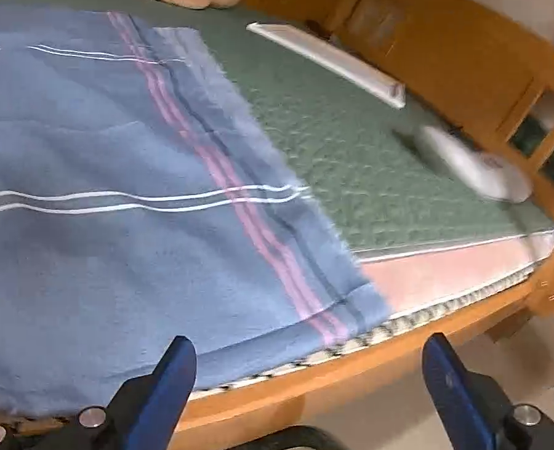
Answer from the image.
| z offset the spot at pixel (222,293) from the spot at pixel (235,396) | 34 millimeters. |
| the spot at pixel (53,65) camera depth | 357 millimeters. |
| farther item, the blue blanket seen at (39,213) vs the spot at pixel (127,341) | The blue blanket seen at (39,213). |
